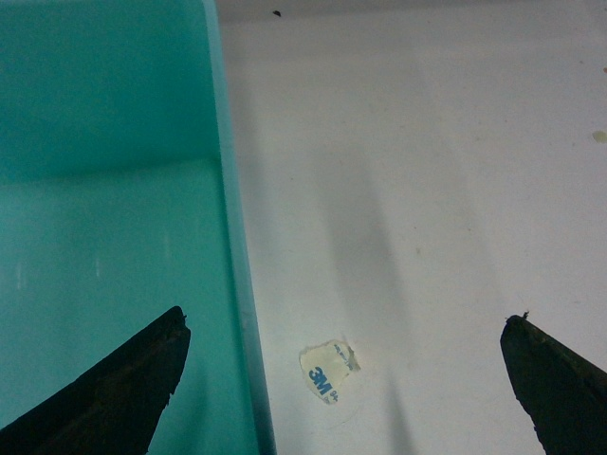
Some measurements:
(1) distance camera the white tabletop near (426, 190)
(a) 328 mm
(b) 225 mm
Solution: b
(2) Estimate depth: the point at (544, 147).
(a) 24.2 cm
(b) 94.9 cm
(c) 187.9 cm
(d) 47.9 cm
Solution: a
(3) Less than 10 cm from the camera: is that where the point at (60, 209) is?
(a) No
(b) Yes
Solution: a
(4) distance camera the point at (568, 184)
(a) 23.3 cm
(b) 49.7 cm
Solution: a
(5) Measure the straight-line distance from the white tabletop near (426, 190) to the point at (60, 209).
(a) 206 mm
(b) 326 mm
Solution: a
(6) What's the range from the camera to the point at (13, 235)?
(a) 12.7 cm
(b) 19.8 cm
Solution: b
